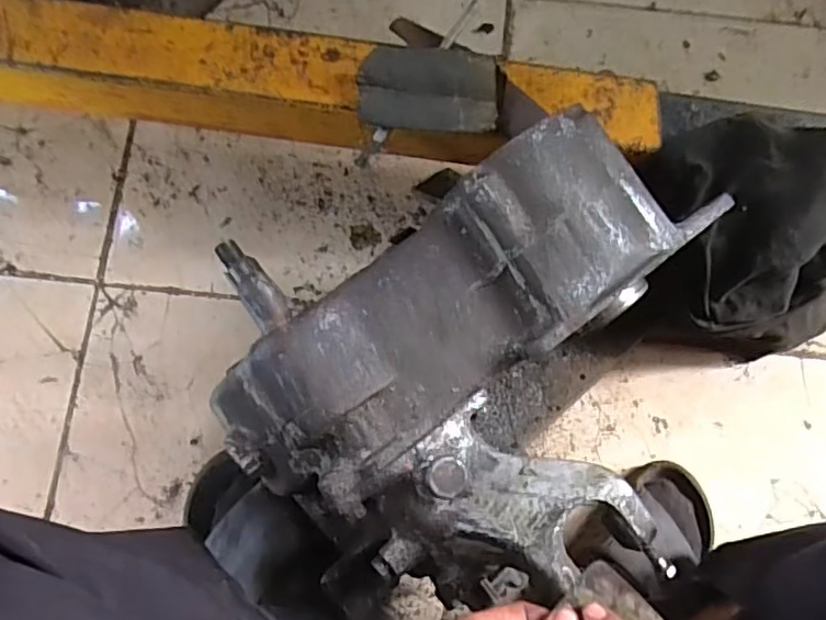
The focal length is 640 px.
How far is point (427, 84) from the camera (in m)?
0.530
